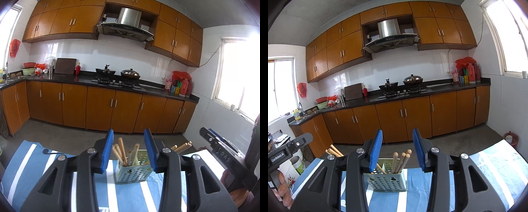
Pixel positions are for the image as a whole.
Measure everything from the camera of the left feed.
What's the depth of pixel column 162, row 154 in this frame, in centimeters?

approximately 7.7 cm

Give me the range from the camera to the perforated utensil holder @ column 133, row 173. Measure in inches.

approximately 11.3 in

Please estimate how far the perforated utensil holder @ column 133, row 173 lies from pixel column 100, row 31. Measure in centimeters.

approximately 189.6 cm

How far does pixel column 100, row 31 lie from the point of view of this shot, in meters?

approximately 1.354 m

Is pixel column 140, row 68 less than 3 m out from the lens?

yes

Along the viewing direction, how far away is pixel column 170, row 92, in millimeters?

approximately 1961 mm

